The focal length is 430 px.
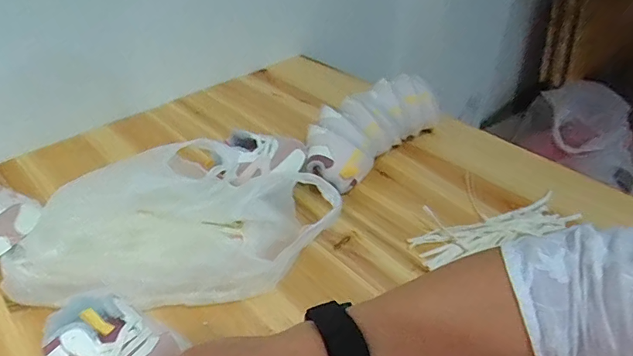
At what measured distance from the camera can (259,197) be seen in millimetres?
520

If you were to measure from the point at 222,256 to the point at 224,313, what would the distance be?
61 mm

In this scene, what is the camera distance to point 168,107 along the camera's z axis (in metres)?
0.83

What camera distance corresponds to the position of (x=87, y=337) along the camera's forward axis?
13.89 inches

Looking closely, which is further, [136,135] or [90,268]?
[136,135]

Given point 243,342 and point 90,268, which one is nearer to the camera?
point 243,342

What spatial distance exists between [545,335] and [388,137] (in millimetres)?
429

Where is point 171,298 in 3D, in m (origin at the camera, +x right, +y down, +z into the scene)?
(-0.156, 0.129, 0.465)

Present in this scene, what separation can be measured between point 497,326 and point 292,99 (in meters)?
0.65

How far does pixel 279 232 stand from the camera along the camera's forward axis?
1.709 feet

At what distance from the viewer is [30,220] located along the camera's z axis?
52.7 centimetres

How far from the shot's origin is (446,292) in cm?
29.1

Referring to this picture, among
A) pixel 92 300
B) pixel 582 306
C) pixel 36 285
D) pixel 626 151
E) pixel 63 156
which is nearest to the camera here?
pixel 582 306

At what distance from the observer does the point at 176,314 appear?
1.509 feet

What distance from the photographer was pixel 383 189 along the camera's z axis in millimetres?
645

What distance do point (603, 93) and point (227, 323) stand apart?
6.098 ft

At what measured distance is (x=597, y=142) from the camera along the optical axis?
162.3cm

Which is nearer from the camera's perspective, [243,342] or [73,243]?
[243,342]

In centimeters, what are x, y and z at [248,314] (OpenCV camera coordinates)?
(-7.4, 14.9, 47.4)

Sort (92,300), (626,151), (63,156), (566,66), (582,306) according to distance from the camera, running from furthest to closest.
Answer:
(566,66), (626,151), (63,156), (92,300), (582,306)

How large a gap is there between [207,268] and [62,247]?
16.7 cm

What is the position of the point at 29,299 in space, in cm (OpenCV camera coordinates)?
(-31.5, 13.3, 47.4)

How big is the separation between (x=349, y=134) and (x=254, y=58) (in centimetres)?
91.5
